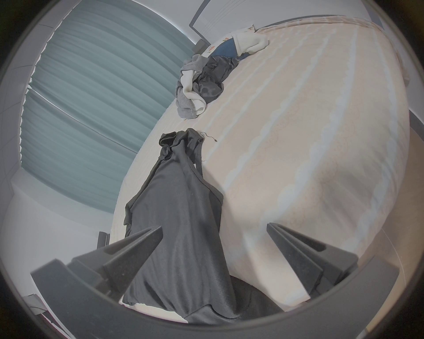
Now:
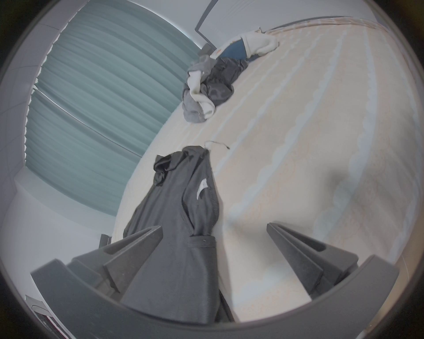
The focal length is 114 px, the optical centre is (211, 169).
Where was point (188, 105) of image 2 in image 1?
[182, 102]
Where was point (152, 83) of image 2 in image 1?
[146, 80]
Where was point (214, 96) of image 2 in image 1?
[205, 94]
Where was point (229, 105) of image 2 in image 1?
[219, 102]
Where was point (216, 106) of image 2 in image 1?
[207, 103]
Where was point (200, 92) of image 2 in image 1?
[192, 90]
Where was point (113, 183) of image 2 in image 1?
[110, 180]
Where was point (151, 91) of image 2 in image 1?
[146, 88]
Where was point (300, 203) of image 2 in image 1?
[268, 182]
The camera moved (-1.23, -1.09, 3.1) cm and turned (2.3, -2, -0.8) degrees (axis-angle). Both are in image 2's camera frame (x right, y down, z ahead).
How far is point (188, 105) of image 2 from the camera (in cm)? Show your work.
Same point in image 1: (182, 102)
Lens distortion: too large to triangulate
Depth: about 32.3 cm
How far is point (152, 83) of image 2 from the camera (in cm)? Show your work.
Same point in image 1: (146, 80)
Lens distortion: too large to triangulate
Depth: about 111.8 cm
